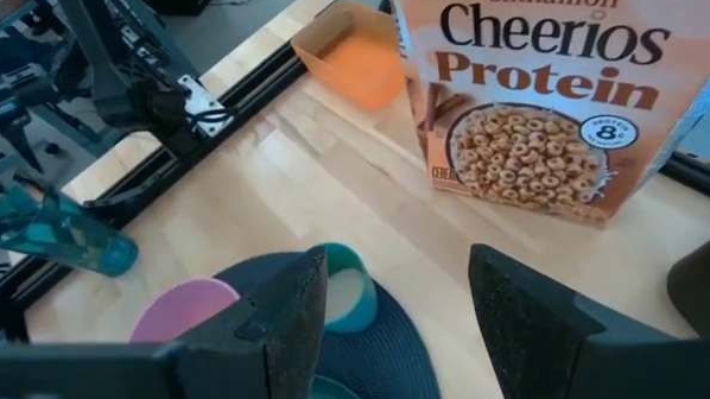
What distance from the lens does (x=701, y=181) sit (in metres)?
0.388

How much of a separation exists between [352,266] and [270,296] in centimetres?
34.2

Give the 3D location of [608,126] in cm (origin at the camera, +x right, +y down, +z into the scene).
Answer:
(20.9, -6.0, 31.2)

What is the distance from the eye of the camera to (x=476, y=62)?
313 millimetres

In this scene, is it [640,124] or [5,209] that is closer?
[640,124]

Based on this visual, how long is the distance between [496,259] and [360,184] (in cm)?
43.7

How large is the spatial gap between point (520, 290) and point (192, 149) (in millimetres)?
627

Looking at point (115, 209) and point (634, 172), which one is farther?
point (115, 209)

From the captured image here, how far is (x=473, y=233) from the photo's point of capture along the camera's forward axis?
44.7cm

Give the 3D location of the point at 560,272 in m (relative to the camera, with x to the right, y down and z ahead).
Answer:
(0.216, 0.076, 0.398)

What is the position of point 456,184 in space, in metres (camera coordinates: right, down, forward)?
(0.123, -0.018, 0.464)

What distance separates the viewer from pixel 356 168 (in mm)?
542

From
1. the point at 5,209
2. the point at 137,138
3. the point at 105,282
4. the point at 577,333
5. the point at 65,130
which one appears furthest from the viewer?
the point at 65,130

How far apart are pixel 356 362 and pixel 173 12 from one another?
292.2cm

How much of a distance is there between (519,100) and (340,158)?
0.281 metres

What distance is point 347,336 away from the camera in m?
0.423

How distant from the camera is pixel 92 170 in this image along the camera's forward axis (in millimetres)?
707

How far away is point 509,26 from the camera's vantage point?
0.270 m

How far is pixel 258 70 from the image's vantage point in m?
0.688

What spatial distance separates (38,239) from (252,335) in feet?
1.735

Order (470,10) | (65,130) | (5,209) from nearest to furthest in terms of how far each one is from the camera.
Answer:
(470,10) < (5,209) < (65,130)

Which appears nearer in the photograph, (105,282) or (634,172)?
(634,172)

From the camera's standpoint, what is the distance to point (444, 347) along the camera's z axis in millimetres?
394
